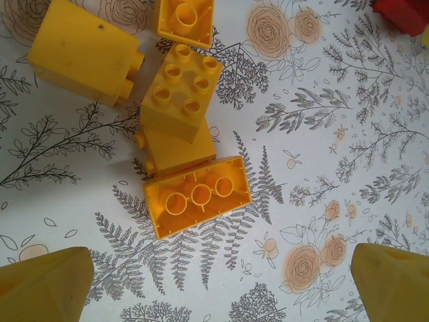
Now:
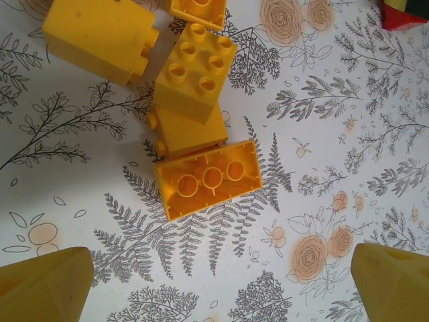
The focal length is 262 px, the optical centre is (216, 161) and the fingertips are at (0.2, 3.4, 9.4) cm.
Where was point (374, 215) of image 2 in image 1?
[367, 222]
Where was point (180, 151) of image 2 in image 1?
[169, 170]
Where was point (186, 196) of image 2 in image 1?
[175, 214]
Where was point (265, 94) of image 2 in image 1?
[254, 108]
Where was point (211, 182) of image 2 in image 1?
[200, 199]
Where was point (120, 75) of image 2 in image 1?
[108, 97]
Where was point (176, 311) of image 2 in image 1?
out of view
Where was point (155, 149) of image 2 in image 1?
[145, 168]
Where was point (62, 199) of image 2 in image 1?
[53, 220]
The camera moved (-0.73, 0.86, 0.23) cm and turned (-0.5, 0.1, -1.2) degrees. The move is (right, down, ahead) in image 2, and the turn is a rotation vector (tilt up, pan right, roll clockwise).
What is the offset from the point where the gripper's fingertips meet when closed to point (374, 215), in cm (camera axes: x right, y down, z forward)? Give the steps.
Match in image 1: (367, 222)
Lens distortion: small
With the camera's turn undone = (367, 222) rotated by (0.5, -0.1, 1.2) degrees = (365, 223)
Disparity in x = 365 - 374 = -9 px, too small to triangulate
Depth ≈ 25.8 cm
Right of the camera = (x - centre x) · depth / focal length = (374 - 216) · 25.8 / 262 = 15.6 cm
Down from the camera = (y - centre y) · depth / focal length = (215 - 161) · 25.8 / 262 = 5.3 cm
From the fingertips = (right, down, depth) - fingertips = (15.6, 5.3, 25.8) - (0.2, 3.4, 9.4) = (15.4, 1.9, 16.4) cm
Between the fingers? no
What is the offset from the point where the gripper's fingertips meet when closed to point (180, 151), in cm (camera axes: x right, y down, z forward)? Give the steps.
Match in image 1: (169, 170)
Lens distortion: small
With the camera's turn undone = (169, 170) rotated by (0.5, -0.1, 1.2) degrees = (168, 167)
Disparity in y = 167 - 151 = 16 px
Pixels from centre = 167 - 161 = 6 px
Depth = (focal length · move down - pixels from centre · move ahead) / disparity = (262 · 0.86 - 6 · 0.23) / 16 = (225.32 - 1.38) / 16 = 223.94 / 16 = 14.0 cm
Right of the camera = (x - centre x) · depth / focal length = (180 - 216) · 14.0 / 262 = -1.9 cm
Down from the camera = (y - centre y) · depth / focal length = (151 - 161) · 14.0 / 262 = -0.5 cm
From the fingertips = (right, down, depth) - fingertips = (-1.9, -0.5, 14.0) - (0.2, 3.4, 9.4) = (-2.1, -3.9, 4.6) cm
Between the fingers? no
